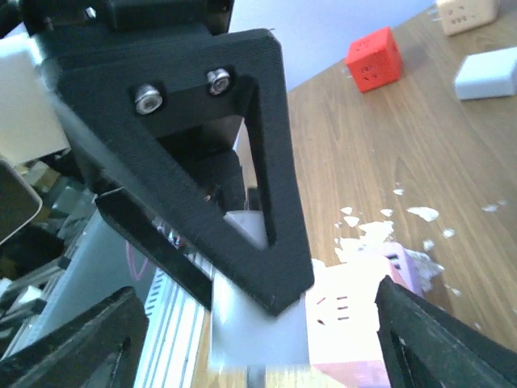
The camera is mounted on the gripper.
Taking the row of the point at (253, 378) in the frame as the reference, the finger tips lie above it.
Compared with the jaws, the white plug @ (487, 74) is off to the right.
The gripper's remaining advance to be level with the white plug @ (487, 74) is 10.8 inches.
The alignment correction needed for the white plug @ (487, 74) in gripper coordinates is 9.2 inches right and 1.6 inches up.
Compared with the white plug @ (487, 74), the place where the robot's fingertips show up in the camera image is lower.
